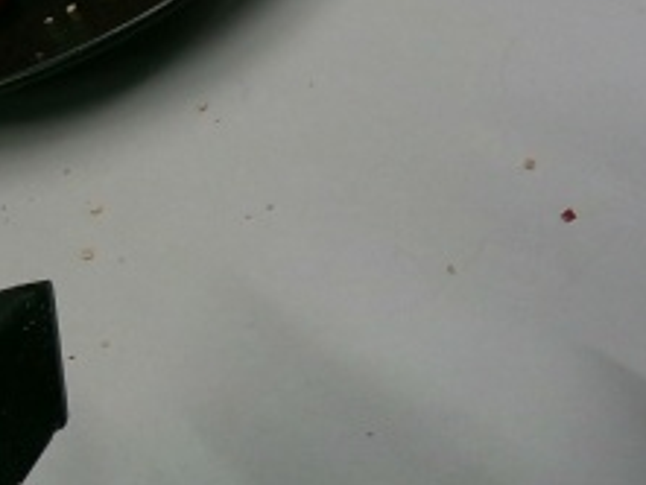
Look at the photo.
* **camera range to the point at column 241, row 112:** 0.167 metres
* **farther of the point at column 200, row 194 and the point at column 346, row 390:** the point at column 200, row 194
* **Euclidean distance the point at column 241, row 112 to the point at column 173, row 404:** 0.079 metres
* **farther from viewpoint the point at column 39, row 261 vs the point at column 296, row 387:** the point at column 39, row 261
* **sensor-to-point at column 203, row 270 distance:** 0.140 metres
* **direct distance the point at column 39, row 261–the point at column 296, row 387:** 0.073 metres
* **the point at column 173, row 404 depth (from camera):** 0.123 metres
